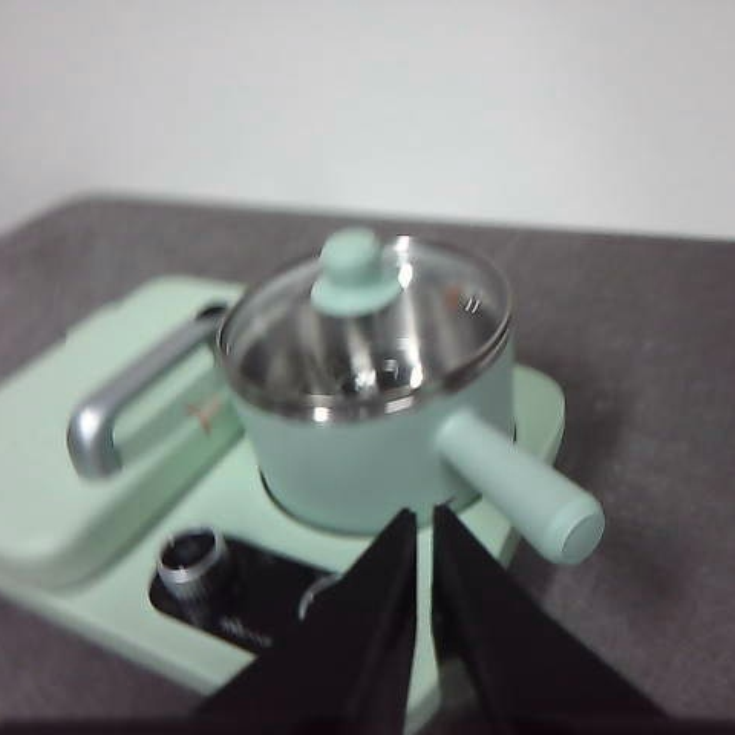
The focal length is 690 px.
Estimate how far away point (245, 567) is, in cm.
35.3
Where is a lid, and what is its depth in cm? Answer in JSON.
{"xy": [369, 328], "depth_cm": 35.4}
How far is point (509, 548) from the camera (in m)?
0.361
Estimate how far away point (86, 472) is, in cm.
36.7
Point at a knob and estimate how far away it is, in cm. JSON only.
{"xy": [196, 559], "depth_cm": 33.6}
